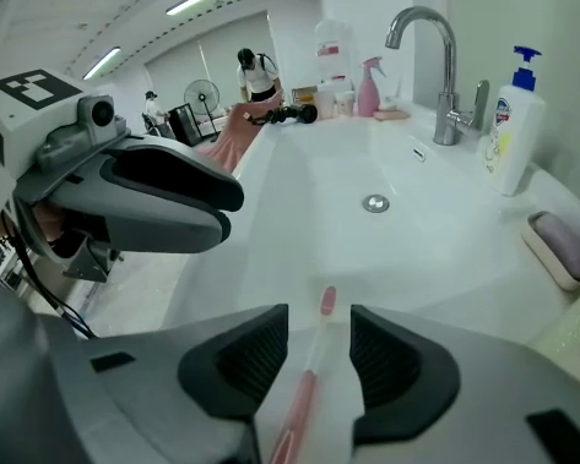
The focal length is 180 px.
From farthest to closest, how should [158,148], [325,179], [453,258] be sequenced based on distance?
[325,179] → [453,258] → [158,148]

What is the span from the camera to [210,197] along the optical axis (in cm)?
13.3

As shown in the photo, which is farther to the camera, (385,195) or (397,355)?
(385,195)

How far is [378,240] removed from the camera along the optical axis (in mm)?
346

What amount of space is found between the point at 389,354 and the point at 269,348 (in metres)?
0.055

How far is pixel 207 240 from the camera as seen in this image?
100mm

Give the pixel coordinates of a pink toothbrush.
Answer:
(301, 400)

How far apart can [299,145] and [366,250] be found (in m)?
0.451

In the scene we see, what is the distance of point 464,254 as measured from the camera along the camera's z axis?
0.676ft

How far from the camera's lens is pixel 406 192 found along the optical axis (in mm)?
384

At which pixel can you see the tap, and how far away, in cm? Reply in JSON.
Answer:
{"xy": [450, 67], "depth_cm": 17.9}

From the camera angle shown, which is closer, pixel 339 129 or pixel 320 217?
pixel 320 217

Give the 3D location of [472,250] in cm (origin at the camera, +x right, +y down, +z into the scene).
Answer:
(25.2, 3.2, 18.6)

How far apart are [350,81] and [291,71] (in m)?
2.843

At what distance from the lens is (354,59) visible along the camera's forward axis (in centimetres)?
95.5

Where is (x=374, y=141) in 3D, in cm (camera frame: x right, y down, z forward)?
(27.8, -30.3, 53.2)

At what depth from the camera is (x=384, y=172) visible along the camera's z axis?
48.1cm

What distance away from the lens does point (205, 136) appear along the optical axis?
4.216m

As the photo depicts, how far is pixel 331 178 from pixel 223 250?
40.8cm
